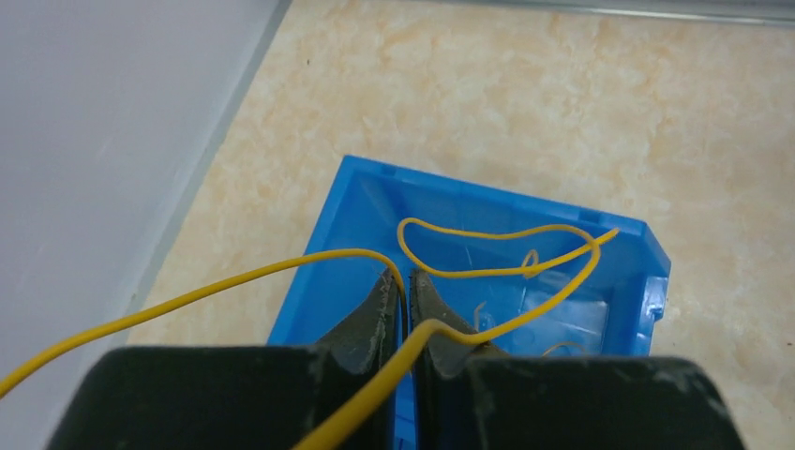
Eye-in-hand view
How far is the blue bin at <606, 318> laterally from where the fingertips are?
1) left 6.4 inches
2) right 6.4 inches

2

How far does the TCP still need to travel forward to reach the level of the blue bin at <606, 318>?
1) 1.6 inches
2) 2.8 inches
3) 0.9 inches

2

